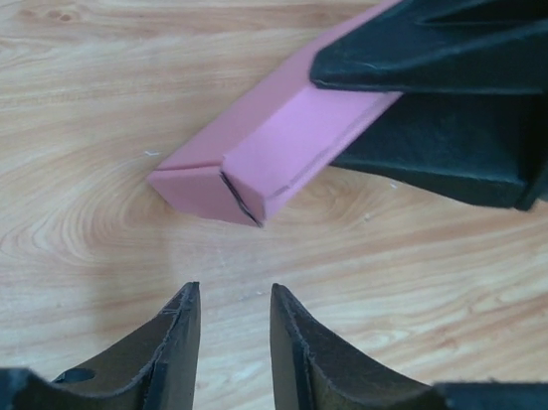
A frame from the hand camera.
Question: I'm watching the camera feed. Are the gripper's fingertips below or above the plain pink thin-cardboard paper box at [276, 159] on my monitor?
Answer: below

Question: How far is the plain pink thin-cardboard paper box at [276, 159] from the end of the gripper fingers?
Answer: 0.047 metres

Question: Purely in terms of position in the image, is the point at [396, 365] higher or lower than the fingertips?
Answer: lower

